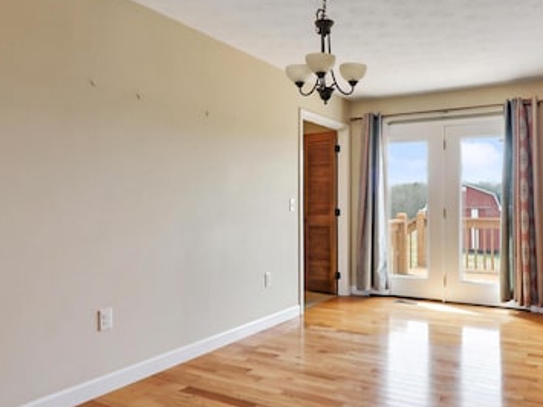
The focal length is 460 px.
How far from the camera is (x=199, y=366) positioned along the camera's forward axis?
10.9 feet

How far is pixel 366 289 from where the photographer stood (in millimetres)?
5447

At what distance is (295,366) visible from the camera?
3213 millimetres

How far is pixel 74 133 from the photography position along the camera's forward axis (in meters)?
2.80

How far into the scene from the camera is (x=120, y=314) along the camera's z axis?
305 centimetres

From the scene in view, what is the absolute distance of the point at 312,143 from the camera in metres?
5.87

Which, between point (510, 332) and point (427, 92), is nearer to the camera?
point (510, 332)

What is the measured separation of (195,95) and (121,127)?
0.68 metres

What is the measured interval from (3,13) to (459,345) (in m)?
3.56

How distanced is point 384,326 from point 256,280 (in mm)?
1229

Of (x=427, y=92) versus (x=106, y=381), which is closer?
(x=106, y=381)

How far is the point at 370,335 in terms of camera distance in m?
3.83

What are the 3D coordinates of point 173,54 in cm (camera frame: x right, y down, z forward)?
(-65, -103, 336)

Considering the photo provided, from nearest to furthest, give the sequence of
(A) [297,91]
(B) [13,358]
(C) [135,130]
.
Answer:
1. (B) [13,358]
2. (C) [135,130]
3. (A) [297,91]

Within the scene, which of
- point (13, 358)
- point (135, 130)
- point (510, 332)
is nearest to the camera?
point (13, 358)

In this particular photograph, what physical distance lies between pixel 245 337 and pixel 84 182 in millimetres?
1872

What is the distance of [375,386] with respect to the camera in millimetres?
2778

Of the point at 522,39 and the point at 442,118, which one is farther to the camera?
the point at 442,118

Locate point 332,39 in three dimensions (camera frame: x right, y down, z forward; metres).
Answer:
(0.48, -1.24, 3.49)

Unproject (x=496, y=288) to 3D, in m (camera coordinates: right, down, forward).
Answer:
(2.43, 0.92, 4.68)

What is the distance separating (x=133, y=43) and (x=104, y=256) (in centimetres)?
133

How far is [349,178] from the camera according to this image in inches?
220

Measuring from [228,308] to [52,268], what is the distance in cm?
149
